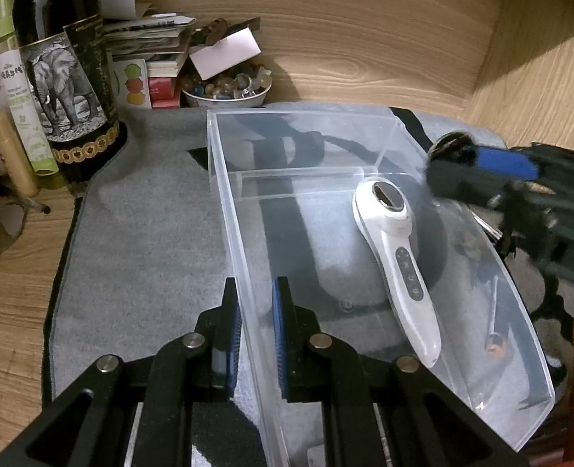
Query: Does this frame include the wine bottle?
Result: yes
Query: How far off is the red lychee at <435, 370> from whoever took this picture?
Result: not in view
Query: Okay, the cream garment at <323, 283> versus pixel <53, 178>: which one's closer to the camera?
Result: no cream garment visible
